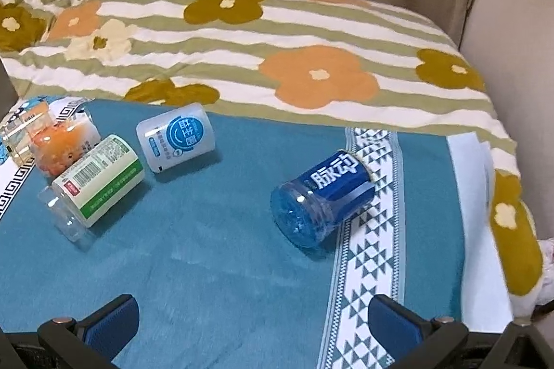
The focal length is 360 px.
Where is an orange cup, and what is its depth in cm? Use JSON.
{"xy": [65, 146], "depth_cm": 37.1}
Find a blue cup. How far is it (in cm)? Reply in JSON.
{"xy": [322, 201], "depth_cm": 30.1}
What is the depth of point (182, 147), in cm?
36.6
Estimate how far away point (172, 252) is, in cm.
34.0
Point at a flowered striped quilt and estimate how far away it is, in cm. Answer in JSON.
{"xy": [226, 42], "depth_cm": 89.8}
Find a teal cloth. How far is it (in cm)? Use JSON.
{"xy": [197, 263], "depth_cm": 33.4}
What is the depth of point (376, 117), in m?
0.71
